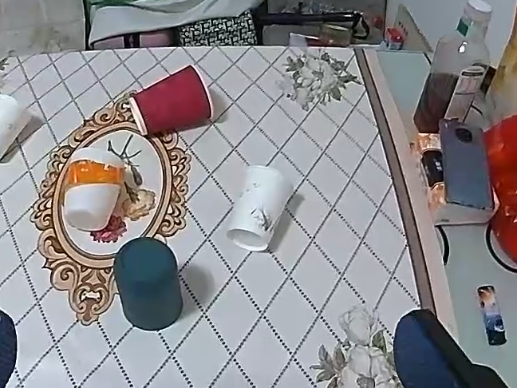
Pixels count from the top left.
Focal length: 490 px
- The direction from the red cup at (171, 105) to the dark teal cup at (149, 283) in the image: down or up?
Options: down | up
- down
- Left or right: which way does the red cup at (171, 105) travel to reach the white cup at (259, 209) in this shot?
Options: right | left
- right
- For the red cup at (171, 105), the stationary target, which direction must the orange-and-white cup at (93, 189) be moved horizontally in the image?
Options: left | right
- right
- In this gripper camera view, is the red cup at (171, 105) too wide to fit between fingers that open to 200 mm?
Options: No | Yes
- No
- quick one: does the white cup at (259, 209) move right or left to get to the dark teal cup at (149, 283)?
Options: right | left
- left
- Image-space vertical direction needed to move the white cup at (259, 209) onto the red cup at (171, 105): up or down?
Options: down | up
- up
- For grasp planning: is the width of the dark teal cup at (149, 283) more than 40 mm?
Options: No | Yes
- Yes
